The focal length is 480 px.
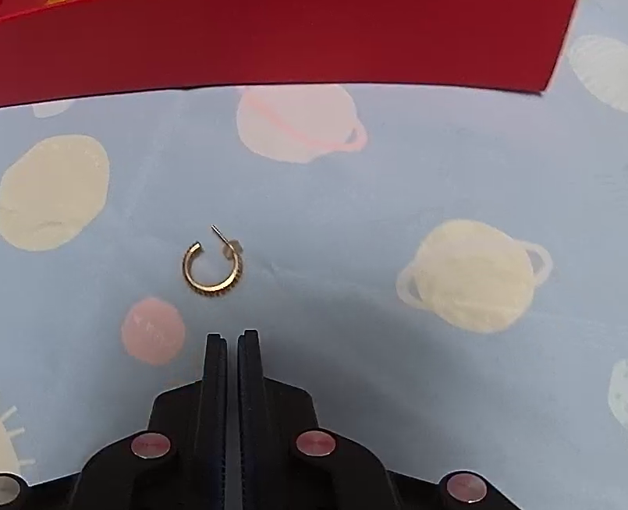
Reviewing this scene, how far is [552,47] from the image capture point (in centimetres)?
13.8

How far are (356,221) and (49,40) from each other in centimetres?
12.8

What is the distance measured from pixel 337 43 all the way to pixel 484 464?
0.132 meters

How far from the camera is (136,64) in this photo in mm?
159

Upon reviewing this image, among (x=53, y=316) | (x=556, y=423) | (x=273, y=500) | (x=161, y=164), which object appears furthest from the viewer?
(x=161, y=164)

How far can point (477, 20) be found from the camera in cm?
13.4

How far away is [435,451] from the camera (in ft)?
0.370

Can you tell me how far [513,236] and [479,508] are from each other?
0.090 m

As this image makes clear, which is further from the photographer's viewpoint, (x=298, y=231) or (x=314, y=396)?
(x=298, y=231)

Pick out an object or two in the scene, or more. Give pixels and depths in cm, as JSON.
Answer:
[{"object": "pale blue planet-print sheet", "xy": [622, 191], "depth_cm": 14.0}]

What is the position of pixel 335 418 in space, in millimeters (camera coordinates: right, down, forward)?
(6, 41, 119)

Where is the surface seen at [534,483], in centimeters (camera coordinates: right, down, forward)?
(5.9, 5.8, 10.6)

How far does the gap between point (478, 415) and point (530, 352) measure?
0.022 meters

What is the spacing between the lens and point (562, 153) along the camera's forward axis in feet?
0.485

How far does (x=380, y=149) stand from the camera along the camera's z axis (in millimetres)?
153

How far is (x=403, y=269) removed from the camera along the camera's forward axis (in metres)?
0.135

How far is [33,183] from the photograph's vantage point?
0.160 m

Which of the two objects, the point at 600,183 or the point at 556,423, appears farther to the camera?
the point at 600,183
